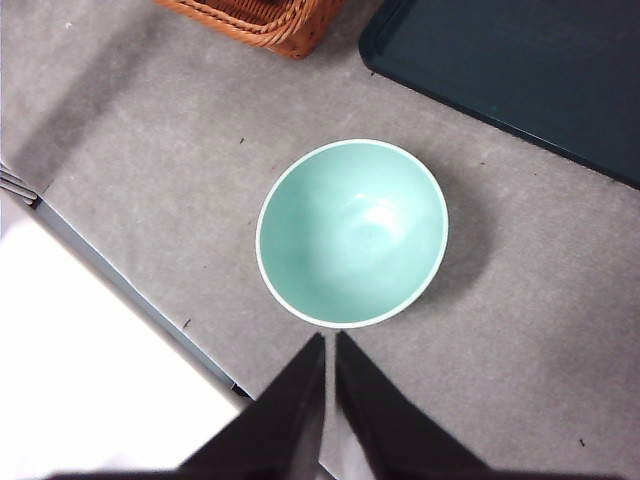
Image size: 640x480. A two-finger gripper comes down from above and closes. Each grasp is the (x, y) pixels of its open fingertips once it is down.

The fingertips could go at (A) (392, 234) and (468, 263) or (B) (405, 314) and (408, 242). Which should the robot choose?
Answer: A

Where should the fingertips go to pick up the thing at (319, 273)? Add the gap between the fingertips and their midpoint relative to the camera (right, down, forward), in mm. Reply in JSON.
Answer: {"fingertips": [[248, 233], [358, 223]], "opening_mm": 84, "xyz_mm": [-19, -7, 323]}

